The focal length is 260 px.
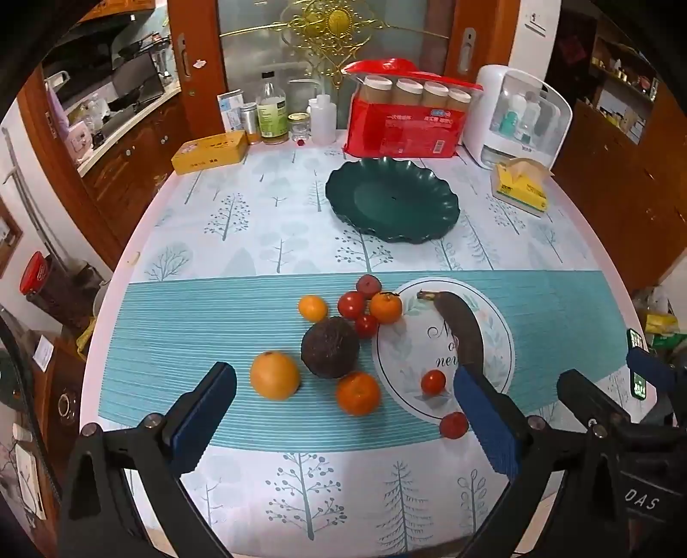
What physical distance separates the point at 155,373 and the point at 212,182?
0.406 meters

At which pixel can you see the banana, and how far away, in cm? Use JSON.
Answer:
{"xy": [461, 330], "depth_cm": 29.3}

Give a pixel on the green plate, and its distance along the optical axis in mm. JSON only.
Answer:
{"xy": [392, 200], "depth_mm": 447}

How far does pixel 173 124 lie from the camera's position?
136.0cm

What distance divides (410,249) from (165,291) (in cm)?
38.3

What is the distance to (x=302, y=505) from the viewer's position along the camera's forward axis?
0.203m

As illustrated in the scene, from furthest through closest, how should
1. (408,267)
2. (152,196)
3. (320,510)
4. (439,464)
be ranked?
1. (152,196)
2. (408,267)
3. (439,464)
4. (320,510)

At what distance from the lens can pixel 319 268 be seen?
0.365 m

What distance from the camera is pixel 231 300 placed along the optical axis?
334 millimetres

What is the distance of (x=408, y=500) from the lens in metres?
0.207

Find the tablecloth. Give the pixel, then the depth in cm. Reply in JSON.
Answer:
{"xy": [193, 313], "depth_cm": 32.0}

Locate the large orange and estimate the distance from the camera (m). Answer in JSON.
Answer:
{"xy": [275, 375], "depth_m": 0.239}

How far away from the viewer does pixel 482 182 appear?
523 mm

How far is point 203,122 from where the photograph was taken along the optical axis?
22.34 inches

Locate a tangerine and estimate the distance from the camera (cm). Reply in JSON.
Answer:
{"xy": [359, 392], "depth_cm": 24.2}

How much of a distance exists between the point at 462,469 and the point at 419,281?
0.254 m

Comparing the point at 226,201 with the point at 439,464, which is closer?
the point at 439,464

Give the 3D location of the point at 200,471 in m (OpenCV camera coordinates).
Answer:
(-0.158, 0.201, 0.212)

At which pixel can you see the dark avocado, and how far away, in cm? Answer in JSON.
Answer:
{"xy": [330, 348], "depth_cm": 24.9}

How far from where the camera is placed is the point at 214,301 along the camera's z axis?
1.087ft

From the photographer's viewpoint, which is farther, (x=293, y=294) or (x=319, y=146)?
(x=319, y=146)

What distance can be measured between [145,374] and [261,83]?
0.625 metres

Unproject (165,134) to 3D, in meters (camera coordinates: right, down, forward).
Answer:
(-1.241, -1.101, 1.297)
